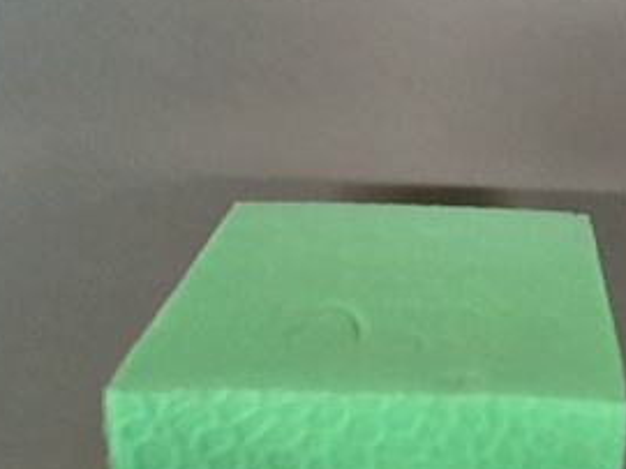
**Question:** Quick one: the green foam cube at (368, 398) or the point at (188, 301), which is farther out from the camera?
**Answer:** That's the point at (188, 301).

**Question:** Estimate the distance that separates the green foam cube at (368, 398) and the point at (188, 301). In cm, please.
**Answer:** That's roughly 3.2cm.

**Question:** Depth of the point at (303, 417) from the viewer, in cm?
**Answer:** It's roughly 10.2cm from the lens.

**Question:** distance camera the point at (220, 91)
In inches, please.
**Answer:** Approximately 7.2in.

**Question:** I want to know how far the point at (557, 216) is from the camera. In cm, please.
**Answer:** It's roughly 14.9cm from the lens.

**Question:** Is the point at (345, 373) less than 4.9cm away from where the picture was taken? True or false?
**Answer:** false

